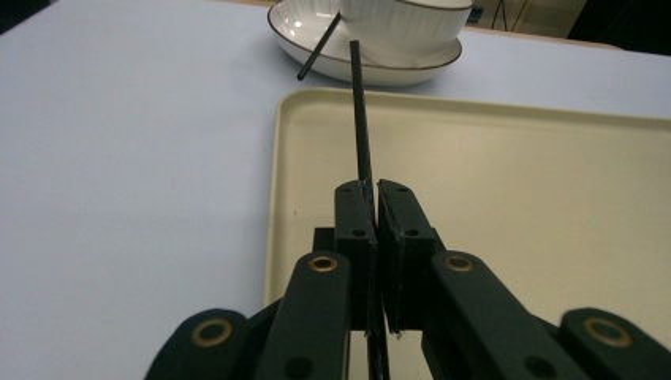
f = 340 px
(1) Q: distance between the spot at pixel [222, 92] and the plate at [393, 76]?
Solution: About 132 millimeters
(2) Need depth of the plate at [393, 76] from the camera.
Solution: About 264 millimeters
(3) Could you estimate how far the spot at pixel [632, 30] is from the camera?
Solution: About 1111 millimeters
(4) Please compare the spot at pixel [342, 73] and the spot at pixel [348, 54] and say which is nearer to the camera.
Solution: The spot at pixel [342, 73]
